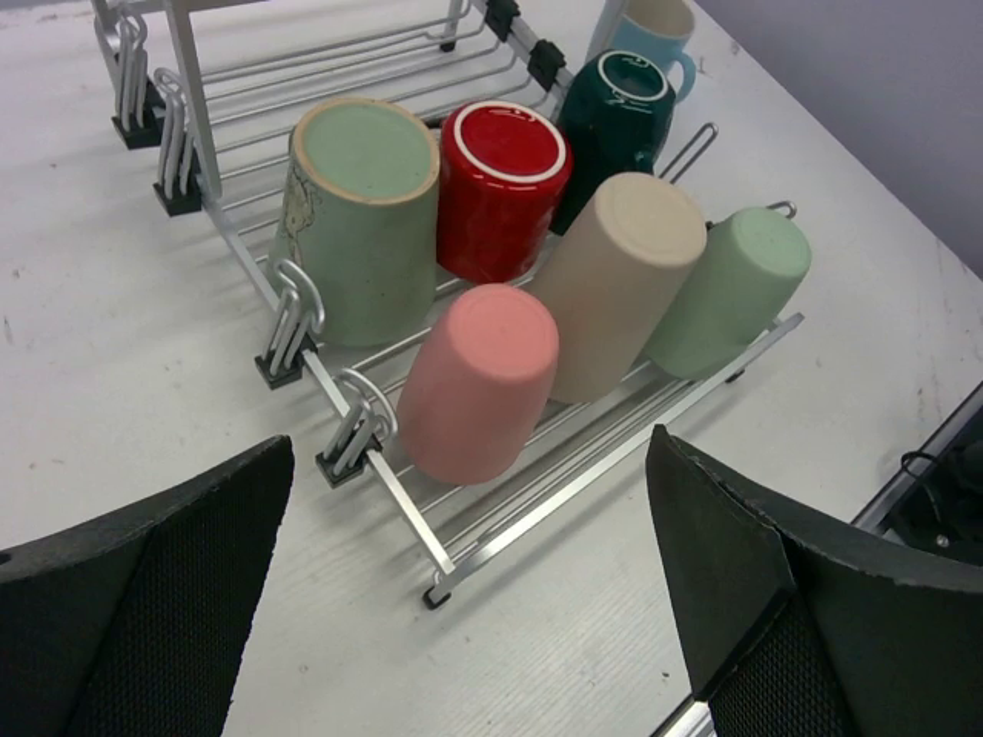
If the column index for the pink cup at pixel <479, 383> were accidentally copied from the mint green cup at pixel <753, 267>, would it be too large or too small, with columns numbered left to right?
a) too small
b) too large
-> b) too large
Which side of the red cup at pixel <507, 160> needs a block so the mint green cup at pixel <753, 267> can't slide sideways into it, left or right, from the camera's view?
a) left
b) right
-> b) right
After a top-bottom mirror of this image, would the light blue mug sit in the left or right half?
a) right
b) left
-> a) right
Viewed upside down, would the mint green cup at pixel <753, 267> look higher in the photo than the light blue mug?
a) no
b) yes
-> b) yes
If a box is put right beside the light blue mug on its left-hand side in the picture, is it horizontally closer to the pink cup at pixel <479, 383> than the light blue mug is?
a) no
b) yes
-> b) yes
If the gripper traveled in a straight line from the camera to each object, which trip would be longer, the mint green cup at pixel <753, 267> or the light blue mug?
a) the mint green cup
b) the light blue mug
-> b) the light blue mug
